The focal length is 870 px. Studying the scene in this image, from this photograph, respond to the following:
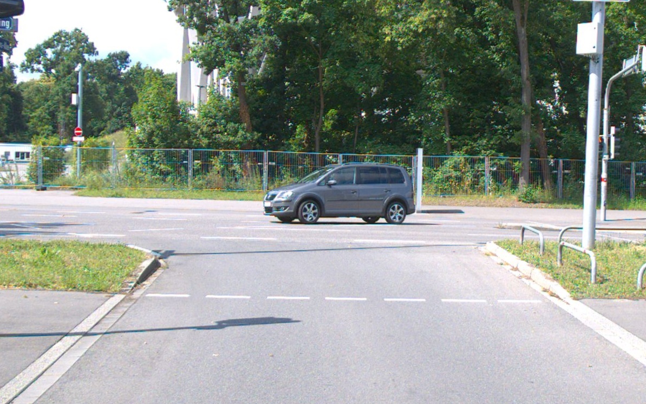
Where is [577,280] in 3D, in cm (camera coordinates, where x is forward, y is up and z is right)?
(1117, -98, 330)

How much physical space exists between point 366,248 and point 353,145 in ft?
98.5

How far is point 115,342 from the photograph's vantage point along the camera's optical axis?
7.68 metres

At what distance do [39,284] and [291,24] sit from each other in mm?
33480

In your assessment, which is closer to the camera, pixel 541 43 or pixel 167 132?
pixel 167 132

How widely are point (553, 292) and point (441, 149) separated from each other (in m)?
32.9

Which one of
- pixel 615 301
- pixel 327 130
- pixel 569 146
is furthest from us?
pixel 327 130

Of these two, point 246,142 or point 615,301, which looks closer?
point 615,301

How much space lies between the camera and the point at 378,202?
24593 mm

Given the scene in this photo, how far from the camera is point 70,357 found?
720 cm

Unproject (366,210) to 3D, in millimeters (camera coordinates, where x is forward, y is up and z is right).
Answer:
(24487, -217, 1228)

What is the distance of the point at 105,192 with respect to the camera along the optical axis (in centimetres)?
3979

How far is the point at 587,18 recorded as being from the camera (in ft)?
138

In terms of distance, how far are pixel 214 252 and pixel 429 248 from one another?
153 inches

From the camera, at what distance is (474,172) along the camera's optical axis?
42.5 meters

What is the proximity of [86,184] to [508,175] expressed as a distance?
20.5m

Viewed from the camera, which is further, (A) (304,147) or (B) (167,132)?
(A) (304,147)

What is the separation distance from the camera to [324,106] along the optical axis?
45.1 m

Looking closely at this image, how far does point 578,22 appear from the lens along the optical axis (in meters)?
47.9

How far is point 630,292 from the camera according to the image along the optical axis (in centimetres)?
1048

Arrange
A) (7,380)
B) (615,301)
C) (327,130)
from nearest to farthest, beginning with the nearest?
(7,380) → (615,301) → (327,130)

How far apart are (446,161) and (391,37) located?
6413 mm

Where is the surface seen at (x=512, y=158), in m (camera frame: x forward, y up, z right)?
(43.21, 2.07, 9.49)
